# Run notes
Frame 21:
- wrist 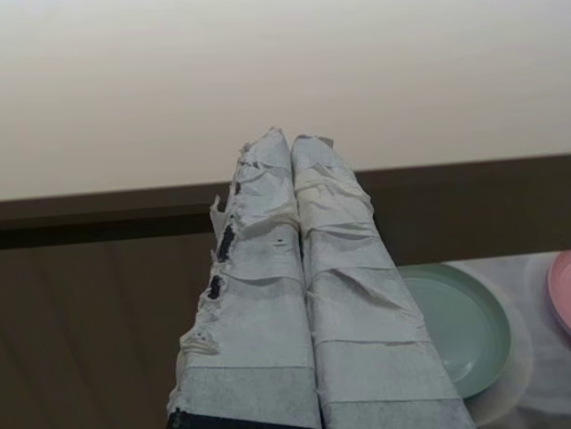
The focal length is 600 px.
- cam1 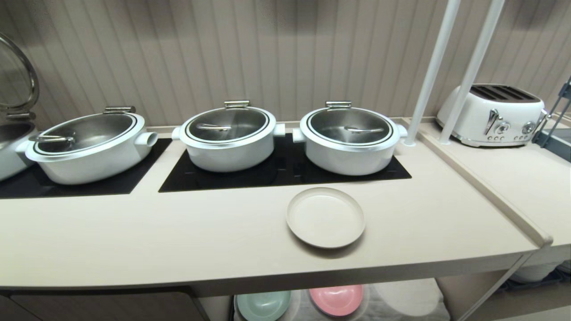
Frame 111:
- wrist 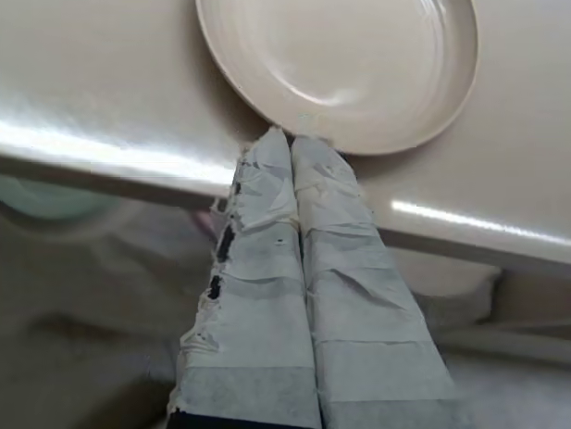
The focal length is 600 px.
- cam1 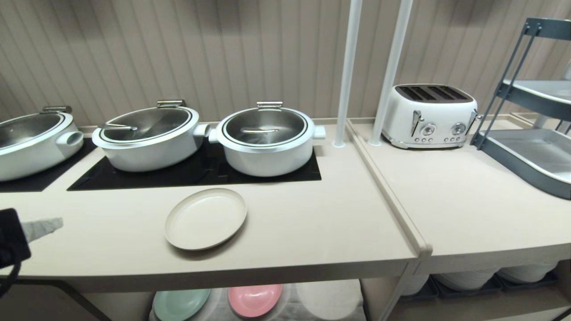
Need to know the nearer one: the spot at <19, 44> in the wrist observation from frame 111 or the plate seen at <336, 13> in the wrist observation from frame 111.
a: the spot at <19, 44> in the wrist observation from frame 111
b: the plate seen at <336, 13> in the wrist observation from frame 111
a
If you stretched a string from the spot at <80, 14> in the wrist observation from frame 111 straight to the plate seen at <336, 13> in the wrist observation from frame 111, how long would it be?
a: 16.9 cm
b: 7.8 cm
a
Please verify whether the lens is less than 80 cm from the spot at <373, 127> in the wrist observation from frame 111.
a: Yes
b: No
a
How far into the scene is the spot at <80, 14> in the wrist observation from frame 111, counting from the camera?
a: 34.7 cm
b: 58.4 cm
a
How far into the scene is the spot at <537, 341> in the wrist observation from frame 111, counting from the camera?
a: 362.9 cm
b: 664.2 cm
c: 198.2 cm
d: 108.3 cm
d
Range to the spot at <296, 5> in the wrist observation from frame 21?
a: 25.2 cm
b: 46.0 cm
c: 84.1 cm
b
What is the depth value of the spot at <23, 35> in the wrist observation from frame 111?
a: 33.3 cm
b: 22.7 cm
a
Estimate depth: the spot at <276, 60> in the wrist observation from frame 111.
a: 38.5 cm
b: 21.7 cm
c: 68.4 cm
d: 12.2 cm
a
